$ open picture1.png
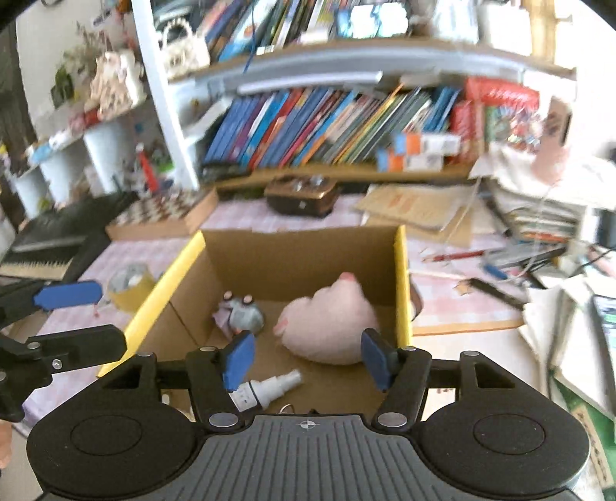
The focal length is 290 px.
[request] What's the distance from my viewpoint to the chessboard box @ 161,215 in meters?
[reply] 0.568 m
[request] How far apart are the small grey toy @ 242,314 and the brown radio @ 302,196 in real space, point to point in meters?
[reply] 0.272 m
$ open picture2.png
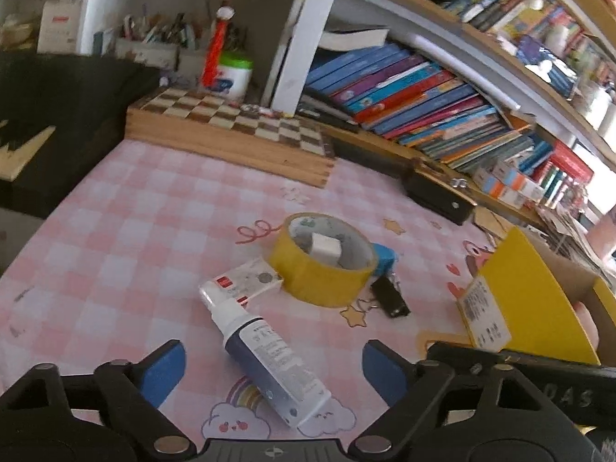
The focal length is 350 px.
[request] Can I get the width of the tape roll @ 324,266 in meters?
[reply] 0.086 m
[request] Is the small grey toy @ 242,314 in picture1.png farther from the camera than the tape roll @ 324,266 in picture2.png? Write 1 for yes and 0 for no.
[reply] 1
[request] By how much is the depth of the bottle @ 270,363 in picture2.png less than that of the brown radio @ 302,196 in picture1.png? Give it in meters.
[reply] 0.313 m
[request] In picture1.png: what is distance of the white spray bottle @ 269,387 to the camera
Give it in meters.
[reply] 0.255 m
